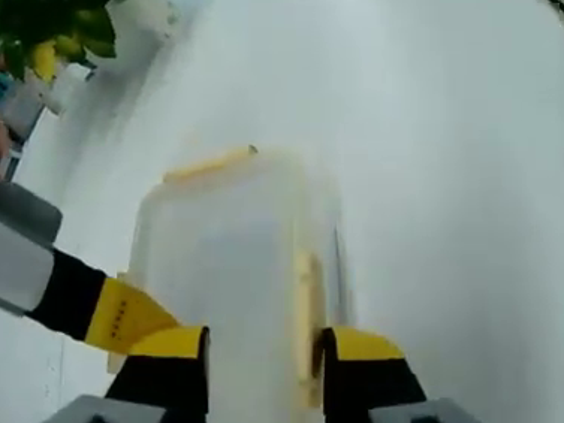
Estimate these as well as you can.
Relative to the camera, is the white bench seen at column 467, row 111 nearer than point column 102, row 286? Reply YES or NO.
=> NO
Point column 201, row 275 — depth?
=> Approximately 23.0 cm
Is point column 33, row 280 nearer the camera than point column 386, row 66, or is it the reverse?
=> Point column 33, row 280
How far into the scene is point column 166, row 87, counting from the camera?
=> Approximately 37.1 cm
Depth-wise, point column 14, row 115 or point column 519, row 47: which comes first?
=> Point column 519, row 47
How far is the white bench seen at column 467, row 111 from point column 166, row 87?
=> Approximately 35.1 cm
How distant is point column 519, row 47 from point column 102, row 286?
=> Approximately 30.1 cm
